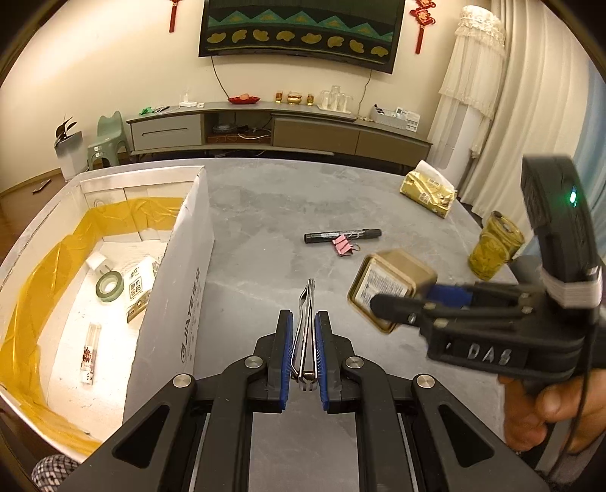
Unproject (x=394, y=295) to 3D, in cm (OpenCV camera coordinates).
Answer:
(6.2, 2.6, 14.8)

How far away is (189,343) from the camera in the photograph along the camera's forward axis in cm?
19.0

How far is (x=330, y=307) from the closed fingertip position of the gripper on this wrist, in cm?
15.2

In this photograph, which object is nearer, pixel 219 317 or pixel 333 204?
pixel 219 317

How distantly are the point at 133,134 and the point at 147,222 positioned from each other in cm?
163.8

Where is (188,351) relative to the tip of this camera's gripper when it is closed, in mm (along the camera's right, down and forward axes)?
(-104, 52, 51)

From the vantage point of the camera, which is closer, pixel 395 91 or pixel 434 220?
pixel 434 220

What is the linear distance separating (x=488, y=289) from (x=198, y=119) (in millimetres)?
1685

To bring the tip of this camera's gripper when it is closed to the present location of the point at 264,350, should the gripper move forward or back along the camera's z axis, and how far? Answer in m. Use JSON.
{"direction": "back", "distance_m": 0.039}

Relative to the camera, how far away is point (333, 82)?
55.04 inches

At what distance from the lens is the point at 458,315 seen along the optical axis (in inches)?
3.88

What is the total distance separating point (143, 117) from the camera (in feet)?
3.761

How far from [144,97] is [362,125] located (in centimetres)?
177.5

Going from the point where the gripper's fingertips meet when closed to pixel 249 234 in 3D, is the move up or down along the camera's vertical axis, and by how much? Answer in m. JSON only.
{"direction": "up", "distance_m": 0.069}

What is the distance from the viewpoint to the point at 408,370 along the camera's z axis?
0.223 meters

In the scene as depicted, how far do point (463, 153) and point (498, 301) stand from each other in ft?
6.090

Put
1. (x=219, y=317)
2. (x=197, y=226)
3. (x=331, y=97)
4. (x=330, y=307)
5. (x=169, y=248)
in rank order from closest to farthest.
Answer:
(x=169, y=248) → (x=197, y=226) → (x=219, y=317) → (x=330, y=307) → (x=331, y=97)

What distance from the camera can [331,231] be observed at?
0.383 m

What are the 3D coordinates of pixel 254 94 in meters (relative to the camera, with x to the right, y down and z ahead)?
(-0.368, -1.238, 1.436)

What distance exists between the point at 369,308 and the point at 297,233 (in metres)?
0.224

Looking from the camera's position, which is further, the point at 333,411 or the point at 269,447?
the point at 269,447

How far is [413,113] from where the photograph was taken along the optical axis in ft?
4.864

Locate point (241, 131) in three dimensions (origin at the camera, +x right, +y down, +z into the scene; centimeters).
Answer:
(-45.2, -91.7, 148.4)

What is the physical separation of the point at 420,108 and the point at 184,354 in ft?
7.204

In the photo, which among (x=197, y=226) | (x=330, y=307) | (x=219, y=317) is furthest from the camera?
(x=330, y=307)

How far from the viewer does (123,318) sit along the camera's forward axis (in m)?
0.216

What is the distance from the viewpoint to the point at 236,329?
0.240 m
